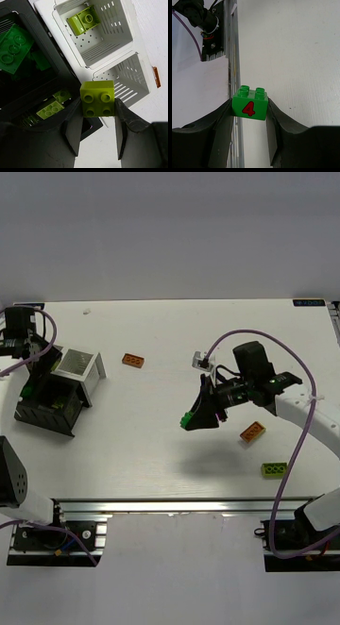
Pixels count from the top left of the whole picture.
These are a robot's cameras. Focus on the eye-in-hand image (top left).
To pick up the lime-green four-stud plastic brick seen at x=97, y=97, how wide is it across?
32 millimetres
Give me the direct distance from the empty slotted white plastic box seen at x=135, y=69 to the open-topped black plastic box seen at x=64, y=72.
118 millimetres
